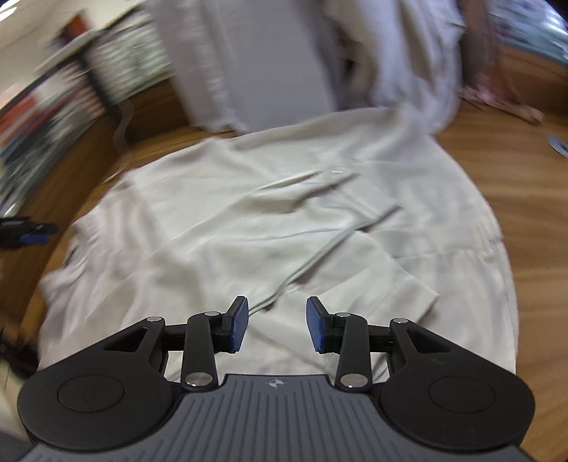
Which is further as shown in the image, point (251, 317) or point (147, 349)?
point (251, 317)

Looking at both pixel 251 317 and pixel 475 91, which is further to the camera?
pixel 475 91

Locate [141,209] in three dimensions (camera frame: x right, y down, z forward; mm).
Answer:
(-227, -52, 396)

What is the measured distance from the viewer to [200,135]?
1.687 feet

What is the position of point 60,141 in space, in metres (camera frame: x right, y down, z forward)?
(-0.539, -0.244, 0.454)

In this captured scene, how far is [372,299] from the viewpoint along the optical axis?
0.679 ft

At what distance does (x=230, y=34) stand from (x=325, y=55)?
152mm

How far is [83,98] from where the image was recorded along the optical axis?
0.491 metres

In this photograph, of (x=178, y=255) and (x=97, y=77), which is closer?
(x=178, y=255)

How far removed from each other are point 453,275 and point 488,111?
36.5 centimetres

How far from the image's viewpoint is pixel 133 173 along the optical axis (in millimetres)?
479

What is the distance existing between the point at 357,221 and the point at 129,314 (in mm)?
282

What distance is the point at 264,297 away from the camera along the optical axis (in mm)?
239

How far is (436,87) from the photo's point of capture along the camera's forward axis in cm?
31.7

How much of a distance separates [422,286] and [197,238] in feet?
0.822

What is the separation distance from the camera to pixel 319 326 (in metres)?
0.099

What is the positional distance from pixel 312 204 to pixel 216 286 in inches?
5.37

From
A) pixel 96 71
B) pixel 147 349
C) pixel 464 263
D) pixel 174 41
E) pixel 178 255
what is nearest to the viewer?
pixel 147 349

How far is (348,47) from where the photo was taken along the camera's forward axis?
1.137 feet

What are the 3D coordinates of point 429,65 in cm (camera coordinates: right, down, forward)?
(23.4, -27.5, 30.1)

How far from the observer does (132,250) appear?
33.8 cm

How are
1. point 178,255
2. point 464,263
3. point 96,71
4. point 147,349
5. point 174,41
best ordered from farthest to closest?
1. point 96,71
2. point 174,41
3. point 178,255
4. point 464,263
5. point 147,349

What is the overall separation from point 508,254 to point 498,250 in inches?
0.55
